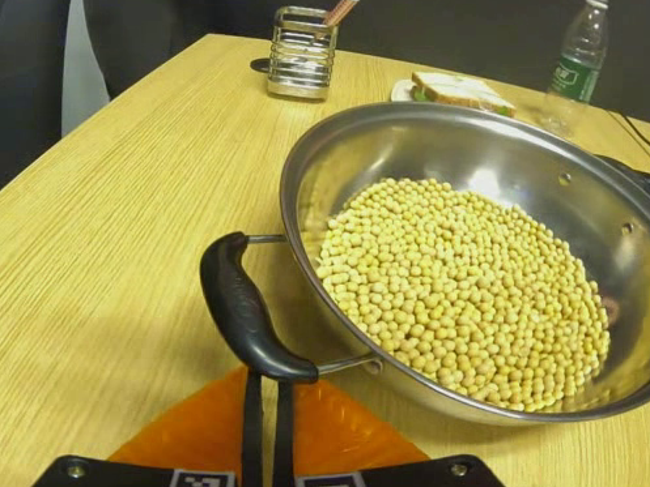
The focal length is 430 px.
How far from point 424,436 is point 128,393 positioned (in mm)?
142

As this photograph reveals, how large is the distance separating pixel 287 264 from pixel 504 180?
20.5cm

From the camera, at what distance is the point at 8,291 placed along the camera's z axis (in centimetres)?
18.6

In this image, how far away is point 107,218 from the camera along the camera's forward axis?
0.813ft

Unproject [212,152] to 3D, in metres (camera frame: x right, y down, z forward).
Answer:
(-0.094, -0.086, 0.332)

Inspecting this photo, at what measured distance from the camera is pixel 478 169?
13.10 inches

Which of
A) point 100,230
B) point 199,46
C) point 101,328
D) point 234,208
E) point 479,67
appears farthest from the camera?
point 479,67

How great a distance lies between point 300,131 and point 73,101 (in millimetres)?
619

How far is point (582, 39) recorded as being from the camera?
0.414 m

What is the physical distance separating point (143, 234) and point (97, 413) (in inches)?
5.28

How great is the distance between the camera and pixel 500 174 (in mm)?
332

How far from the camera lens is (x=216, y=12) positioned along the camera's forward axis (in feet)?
2.276

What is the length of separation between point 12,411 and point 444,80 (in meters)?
0.561

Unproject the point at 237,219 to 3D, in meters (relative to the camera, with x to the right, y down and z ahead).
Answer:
(-0.059, -0.017, 0.277)

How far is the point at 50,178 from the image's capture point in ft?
0.856

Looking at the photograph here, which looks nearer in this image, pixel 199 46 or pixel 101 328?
pixel 101 328

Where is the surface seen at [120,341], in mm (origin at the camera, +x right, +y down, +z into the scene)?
(-100, 61, 190)

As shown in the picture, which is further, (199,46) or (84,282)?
(199,46)

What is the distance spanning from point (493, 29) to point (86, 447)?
0.853 metres

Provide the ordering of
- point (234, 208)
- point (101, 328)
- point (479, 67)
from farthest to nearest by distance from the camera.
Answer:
point (479, 67), point (234, 208), point (101, 328)

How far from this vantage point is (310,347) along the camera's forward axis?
0.692ft

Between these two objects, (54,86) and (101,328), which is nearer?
(101,328)

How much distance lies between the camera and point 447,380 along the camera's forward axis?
0.640 feet
